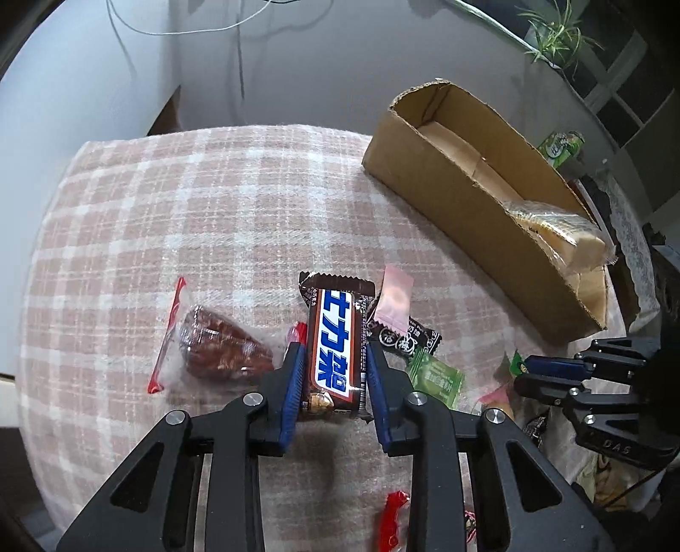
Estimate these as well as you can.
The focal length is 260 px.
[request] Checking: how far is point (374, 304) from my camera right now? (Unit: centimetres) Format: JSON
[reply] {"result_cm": 15.1}
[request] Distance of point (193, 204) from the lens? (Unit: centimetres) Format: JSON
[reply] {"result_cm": 15.3}
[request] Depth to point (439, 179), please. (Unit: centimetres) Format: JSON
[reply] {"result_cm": 15.3}
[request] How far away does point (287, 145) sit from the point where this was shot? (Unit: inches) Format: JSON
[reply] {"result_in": 7.5}
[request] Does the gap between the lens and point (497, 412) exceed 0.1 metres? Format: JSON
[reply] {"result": false}
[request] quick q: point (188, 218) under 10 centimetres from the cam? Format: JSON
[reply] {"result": false}
